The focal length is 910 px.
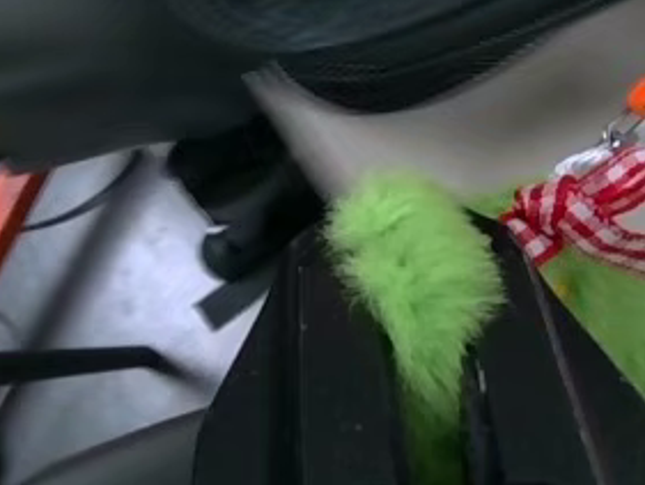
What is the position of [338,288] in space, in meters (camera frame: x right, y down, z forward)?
(0.001, 0.004, 0.079)

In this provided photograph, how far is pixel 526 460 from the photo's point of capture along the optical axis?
0.210ft

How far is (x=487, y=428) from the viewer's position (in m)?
0.07

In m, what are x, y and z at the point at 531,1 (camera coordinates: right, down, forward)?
(0.034, -0.040, 0.147)

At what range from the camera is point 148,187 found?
1086 millimetres

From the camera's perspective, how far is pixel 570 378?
70mm

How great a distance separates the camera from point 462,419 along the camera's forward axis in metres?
0.07

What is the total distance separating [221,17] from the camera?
165 millimetres

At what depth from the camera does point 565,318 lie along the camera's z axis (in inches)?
2.97

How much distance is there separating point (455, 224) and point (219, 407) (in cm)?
2.7

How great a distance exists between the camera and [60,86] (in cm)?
42.2

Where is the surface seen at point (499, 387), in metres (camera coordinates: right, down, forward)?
(0.013, 0.011, 0.068)

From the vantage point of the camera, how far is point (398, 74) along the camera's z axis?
0.522 ft
